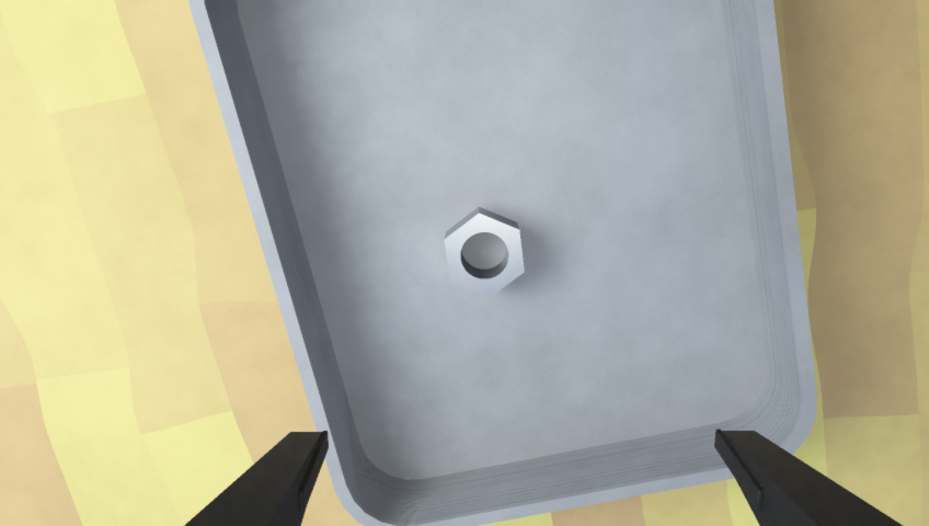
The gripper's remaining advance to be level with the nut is 0.209 m.
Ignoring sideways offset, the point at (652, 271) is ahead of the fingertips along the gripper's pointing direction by 0.223 m.
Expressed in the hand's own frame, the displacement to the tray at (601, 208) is 0.059 m to the right, 0.011 m up and 0.224 m forward.
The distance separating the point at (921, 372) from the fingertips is 0.339 m.
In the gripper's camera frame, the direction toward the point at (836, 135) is up.
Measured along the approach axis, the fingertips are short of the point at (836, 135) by 0.226 m.
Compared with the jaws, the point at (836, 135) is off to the right.
